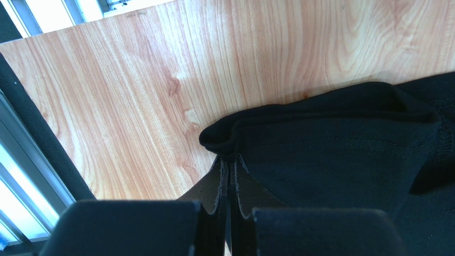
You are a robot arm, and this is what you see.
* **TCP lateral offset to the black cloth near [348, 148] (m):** right 0.071
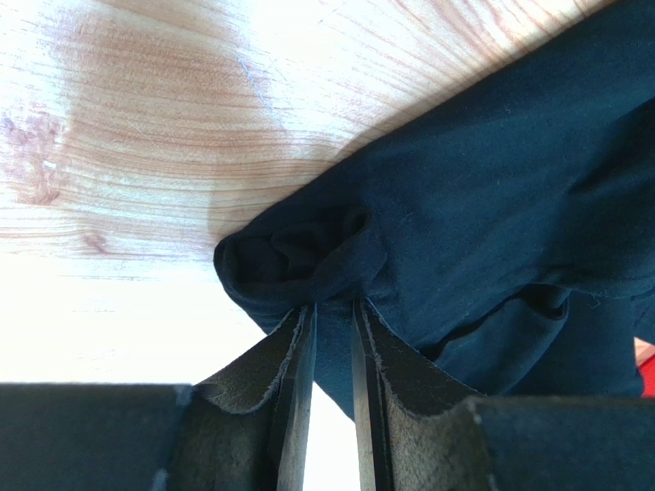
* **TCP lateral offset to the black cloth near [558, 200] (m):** right 0.096
